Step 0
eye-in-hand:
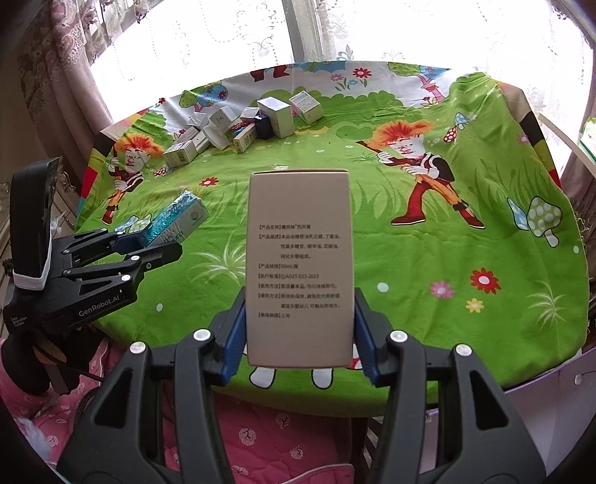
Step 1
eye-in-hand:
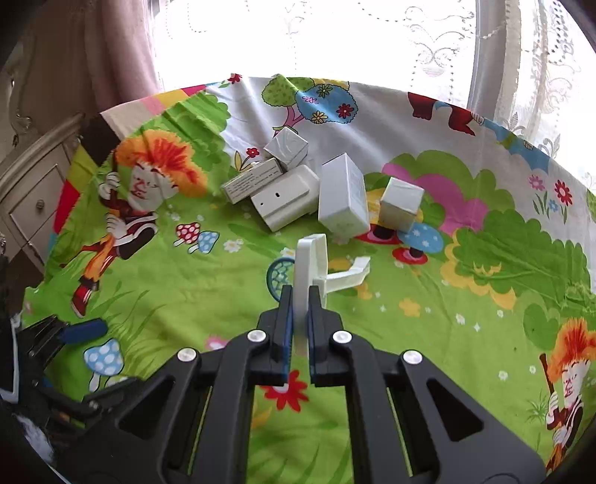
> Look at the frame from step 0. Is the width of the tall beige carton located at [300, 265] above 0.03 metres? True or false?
True.
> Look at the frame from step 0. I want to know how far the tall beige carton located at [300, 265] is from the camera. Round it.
Roughly 0.10 metres.
